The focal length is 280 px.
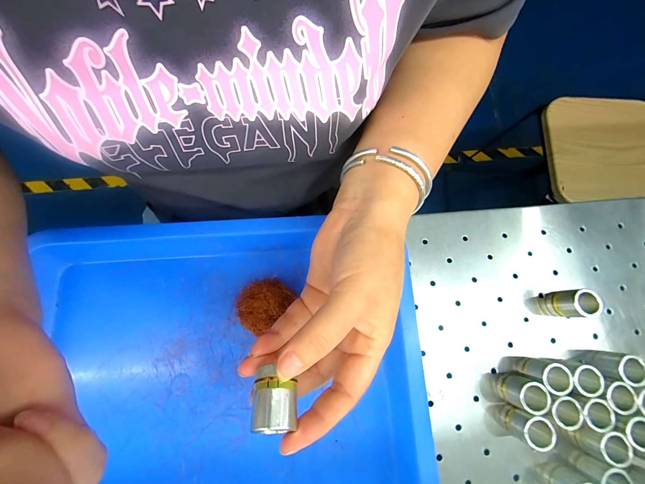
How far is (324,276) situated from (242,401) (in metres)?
0.133

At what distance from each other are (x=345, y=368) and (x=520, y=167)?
1.167 m

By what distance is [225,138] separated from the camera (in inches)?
7.24

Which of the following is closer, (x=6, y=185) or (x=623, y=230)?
(x=6, y=185)

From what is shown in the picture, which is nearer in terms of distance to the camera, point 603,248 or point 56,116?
point 56,116

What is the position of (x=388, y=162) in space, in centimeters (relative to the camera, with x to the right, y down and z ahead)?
(4.3, -5.3, 18.7)

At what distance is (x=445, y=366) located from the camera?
247mm

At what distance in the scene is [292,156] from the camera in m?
0.207

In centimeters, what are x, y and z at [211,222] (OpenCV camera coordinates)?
(-9.8, -1.7, 24.9)

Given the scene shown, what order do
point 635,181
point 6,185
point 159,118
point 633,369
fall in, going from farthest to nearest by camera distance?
point 635,181 → point 633,369 → point 6,185 → point 159,118

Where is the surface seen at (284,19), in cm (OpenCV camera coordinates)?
(-1.9, -11.3, 14.4)

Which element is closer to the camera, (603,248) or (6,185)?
(6,185)

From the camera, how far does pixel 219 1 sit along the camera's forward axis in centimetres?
13.5

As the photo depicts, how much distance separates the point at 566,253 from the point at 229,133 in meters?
0.316

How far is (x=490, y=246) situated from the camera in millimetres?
273

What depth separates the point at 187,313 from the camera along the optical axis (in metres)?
0.248

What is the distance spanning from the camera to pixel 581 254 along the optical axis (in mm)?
270

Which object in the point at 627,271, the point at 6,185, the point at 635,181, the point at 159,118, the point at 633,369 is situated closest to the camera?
the point at 159,118

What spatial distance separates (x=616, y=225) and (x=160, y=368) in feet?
1.450

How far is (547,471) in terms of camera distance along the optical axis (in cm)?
22.5

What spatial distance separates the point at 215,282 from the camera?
25.1 centimetres

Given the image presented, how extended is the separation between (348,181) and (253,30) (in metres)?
0.102

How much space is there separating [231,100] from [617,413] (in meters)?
0.347
